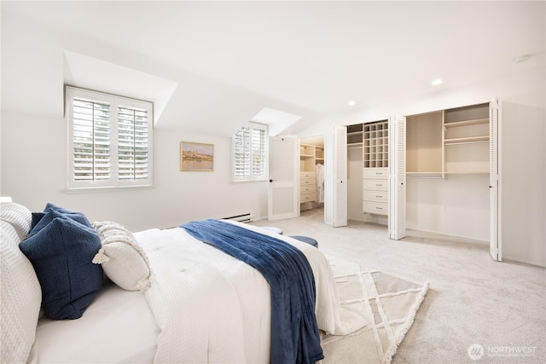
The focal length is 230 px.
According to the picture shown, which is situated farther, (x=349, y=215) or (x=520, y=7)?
(x=349, y=215)

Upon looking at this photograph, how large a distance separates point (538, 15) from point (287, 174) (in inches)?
169

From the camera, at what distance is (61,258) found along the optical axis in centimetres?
97

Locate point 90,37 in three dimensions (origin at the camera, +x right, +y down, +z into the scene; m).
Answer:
(-1.78, -1.41, 2.28)

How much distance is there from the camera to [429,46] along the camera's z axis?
8.12 feet

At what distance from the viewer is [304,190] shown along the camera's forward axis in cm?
652

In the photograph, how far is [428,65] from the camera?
2896 mm

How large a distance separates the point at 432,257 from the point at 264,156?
385 cm

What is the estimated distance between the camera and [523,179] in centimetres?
296

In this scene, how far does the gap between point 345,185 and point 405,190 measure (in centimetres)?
118

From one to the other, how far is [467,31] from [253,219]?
455 centimetres

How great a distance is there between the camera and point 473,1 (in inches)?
73.2

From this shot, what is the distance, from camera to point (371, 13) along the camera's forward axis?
1988 millimetres

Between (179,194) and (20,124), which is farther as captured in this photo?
(179,194)

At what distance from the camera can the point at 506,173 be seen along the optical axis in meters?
3.07

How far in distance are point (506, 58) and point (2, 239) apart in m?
4.51

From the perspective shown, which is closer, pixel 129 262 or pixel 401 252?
pixel 129 262

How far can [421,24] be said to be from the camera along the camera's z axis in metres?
2.12

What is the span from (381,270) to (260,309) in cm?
197

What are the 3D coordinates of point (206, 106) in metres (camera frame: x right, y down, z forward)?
(-1.08, -1.25, 3.82)

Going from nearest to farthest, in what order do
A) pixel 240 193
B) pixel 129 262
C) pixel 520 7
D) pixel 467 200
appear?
pixel 129 262
pixel 520 7
pixel 467 200
pixel 240 193

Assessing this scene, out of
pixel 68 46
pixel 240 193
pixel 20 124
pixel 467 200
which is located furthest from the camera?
pixel 240 193

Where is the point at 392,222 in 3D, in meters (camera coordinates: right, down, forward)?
(2.00, 0.67, 3.92)
